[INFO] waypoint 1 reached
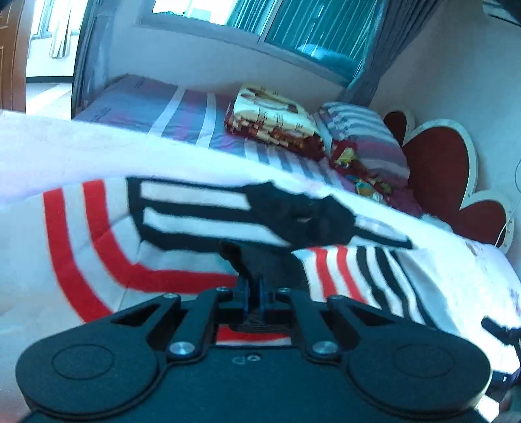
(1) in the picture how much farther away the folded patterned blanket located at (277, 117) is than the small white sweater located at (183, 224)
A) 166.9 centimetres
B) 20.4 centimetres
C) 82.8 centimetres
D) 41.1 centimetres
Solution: C)
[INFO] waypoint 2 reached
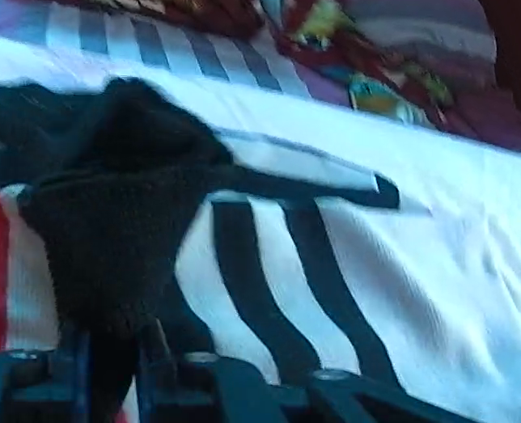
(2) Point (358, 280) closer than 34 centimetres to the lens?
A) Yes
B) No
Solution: A)
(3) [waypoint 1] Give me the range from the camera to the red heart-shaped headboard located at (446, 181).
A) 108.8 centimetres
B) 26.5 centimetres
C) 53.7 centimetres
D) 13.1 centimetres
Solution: A)
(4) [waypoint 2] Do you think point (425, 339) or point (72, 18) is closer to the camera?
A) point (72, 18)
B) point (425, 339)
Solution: B)
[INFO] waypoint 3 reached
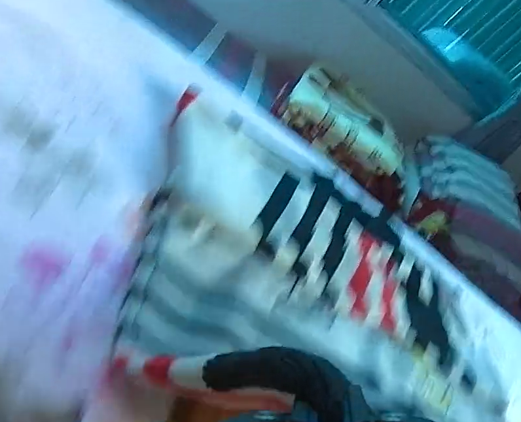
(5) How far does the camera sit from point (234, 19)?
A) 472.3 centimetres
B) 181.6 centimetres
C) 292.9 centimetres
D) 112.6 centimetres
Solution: B)
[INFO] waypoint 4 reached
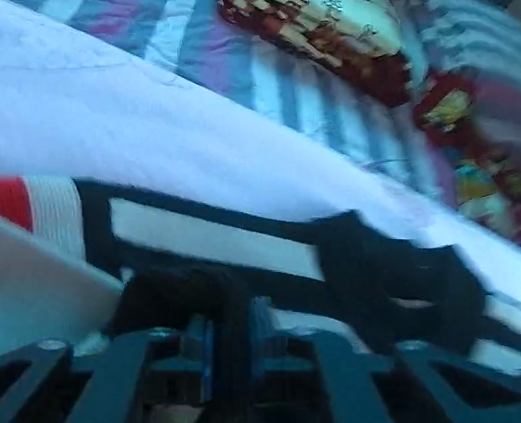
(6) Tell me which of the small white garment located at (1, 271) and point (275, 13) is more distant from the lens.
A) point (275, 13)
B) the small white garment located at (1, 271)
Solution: A)
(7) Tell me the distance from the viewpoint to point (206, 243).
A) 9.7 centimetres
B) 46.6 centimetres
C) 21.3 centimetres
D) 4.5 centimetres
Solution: C)
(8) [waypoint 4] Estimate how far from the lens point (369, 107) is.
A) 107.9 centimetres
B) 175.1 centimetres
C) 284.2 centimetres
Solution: A)
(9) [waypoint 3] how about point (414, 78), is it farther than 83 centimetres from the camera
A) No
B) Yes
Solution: B)
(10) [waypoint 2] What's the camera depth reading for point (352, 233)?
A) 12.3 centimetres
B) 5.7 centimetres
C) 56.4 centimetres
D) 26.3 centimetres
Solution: D)
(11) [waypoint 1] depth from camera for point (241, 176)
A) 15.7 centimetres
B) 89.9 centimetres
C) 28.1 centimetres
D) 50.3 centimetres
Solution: C)
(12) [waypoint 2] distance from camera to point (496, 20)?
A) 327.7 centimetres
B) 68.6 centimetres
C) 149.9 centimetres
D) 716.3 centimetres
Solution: C)
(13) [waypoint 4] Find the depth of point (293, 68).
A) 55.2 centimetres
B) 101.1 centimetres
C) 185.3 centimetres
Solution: B)
